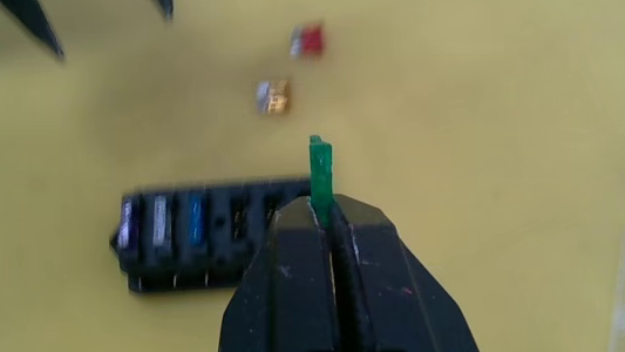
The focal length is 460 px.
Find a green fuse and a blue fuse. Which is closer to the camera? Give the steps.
Green fuse: pixel (321, 188), depth ≈ 9.2 cm
Blue fuse: pixel (197, 229), depth ≈ 19.3 cm
Comparison: 9.2 < 19.3
Answer: green fuse
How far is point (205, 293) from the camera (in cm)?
21.8
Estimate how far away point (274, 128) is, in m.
0.244
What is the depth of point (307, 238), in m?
0.073
